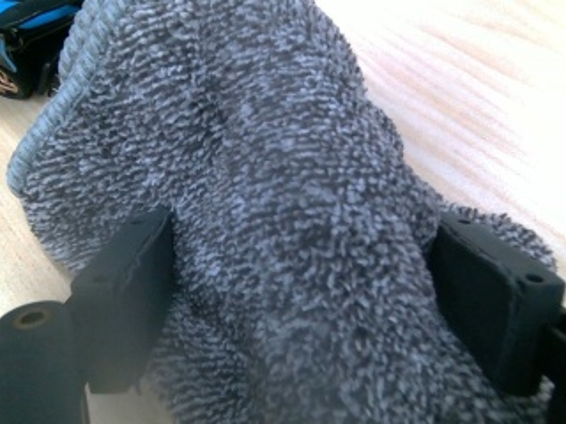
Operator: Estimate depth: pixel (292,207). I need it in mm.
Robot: 66 millimeters.
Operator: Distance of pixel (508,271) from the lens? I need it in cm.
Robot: 6.9 centimeters.
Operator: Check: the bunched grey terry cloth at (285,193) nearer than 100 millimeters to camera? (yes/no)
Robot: Yes.
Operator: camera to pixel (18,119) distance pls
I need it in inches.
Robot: 4.9 inches.
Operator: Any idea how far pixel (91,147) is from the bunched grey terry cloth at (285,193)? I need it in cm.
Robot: 4.8 centimeters.
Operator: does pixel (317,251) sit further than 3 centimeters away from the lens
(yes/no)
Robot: Yes.
